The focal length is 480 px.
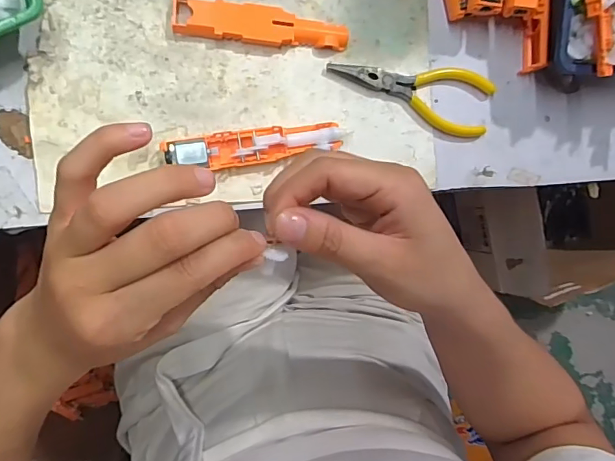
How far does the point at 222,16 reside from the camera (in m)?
0.317

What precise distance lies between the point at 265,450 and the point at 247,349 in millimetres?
89

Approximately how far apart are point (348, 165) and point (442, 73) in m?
0.190

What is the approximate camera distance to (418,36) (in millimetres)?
356

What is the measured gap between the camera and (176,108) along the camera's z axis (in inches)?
12.73

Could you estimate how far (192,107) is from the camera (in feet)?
1.068

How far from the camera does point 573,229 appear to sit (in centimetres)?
110.9

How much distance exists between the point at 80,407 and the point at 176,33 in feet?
2.504

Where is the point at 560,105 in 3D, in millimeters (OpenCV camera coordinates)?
(204, -101, 385)

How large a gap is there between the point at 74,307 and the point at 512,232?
0.788 m

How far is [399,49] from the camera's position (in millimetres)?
354

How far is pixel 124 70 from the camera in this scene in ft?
1.036

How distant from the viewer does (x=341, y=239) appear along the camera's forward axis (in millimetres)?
214

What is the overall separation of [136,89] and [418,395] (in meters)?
0.324

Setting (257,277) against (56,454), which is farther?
(56,454)

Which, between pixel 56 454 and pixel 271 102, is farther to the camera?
pixel 56 454

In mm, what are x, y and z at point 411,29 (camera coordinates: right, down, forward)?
(77, -150, 355)

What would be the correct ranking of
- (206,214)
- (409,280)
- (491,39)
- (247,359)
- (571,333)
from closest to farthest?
1. (206,214)
2. (409,280)
3. (491,39)
4. (247,359)
5. (571,333)

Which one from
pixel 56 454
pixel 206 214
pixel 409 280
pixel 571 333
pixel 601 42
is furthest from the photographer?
pixel 571 333

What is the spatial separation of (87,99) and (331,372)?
27.2 cm

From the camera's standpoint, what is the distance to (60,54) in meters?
0.306

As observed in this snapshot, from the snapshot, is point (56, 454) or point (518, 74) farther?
point (56, 454)

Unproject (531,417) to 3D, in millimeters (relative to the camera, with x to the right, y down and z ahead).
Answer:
(153, 128, 326)
